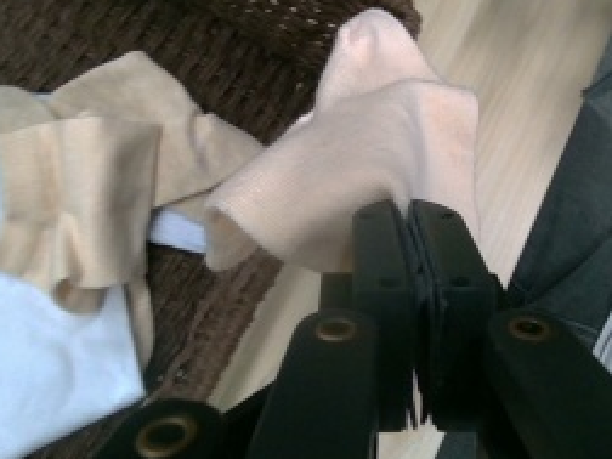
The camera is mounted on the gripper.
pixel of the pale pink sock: column 372, row 159
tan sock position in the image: column 86, row 180
